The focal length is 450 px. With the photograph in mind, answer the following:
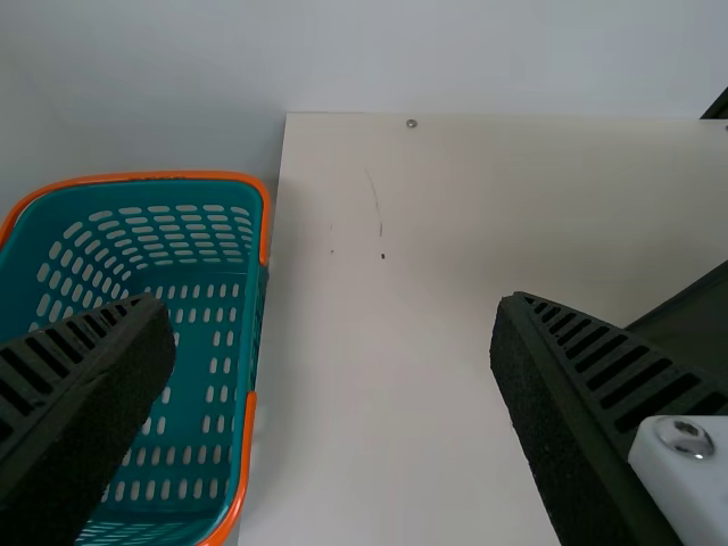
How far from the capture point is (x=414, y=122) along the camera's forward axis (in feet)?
1.983

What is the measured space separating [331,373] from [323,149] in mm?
294

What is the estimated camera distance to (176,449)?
52.5 cm

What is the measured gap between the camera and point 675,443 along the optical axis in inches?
2.44

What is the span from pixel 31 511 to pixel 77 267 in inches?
21.67

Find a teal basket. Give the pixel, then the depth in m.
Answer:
(196,370), 0.585 m

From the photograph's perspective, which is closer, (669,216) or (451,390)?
(451,390)

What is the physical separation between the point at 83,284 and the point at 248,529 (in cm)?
35.4

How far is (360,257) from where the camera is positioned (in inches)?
20.03

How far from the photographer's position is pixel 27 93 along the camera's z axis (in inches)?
22.07

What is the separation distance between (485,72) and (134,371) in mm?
568

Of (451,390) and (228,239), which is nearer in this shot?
(451,390)

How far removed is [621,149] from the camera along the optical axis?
58.5cm

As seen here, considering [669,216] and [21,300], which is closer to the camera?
[21,300]

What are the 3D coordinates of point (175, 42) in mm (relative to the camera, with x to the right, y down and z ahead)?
(-222, -264, 519)

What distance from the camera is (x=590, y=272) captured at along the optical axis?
501mm

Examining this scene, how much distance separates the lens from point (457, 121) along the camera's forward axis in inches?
23.85

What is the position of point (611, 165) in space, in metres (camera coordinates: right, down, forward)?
(0.322, -0.131, 0.573)
